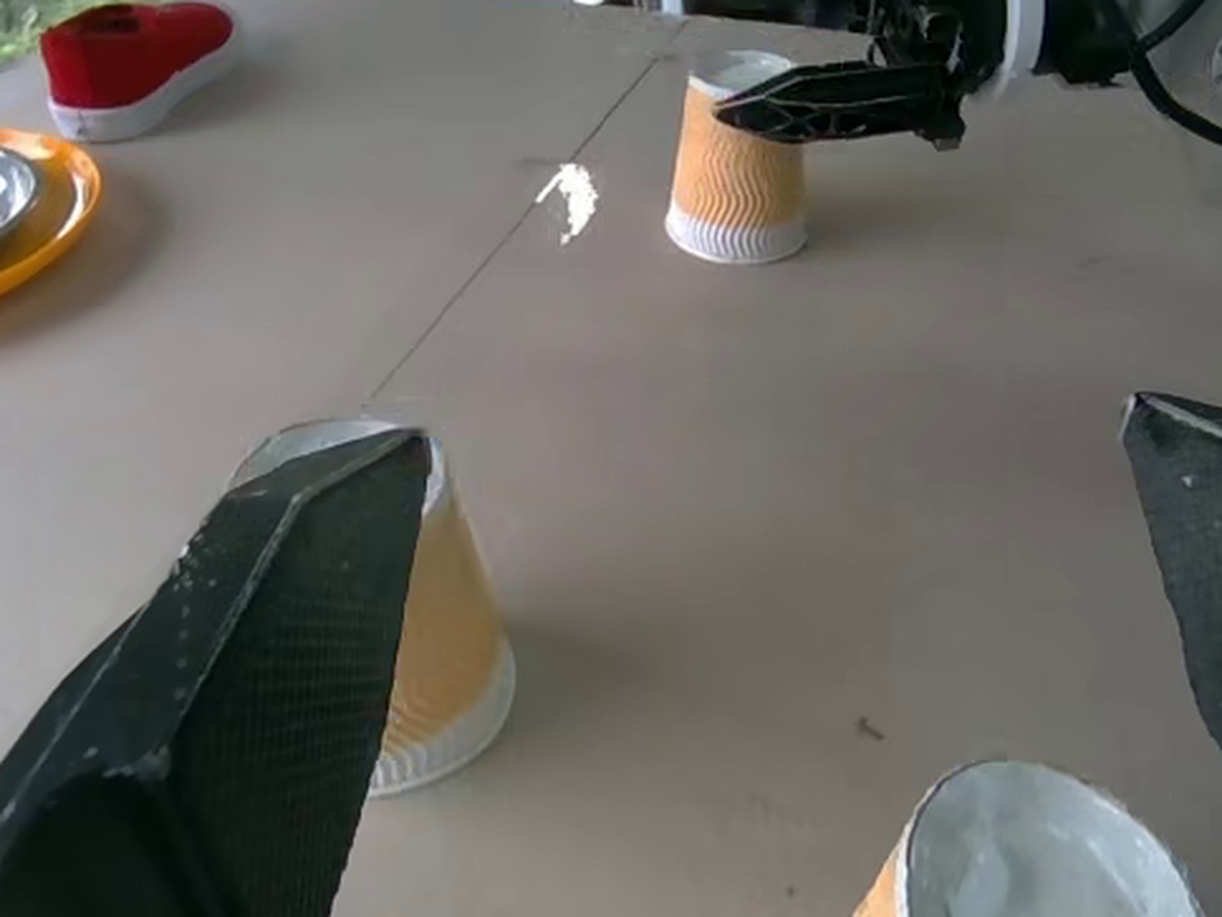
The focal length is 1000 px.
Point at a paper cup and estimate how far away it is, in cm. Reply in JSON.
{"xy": [738, 183], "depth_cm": 46.9}
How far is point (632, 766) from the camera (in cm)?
28.1
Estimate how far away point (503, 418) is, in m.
0.398
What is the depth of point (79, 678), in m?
0.064
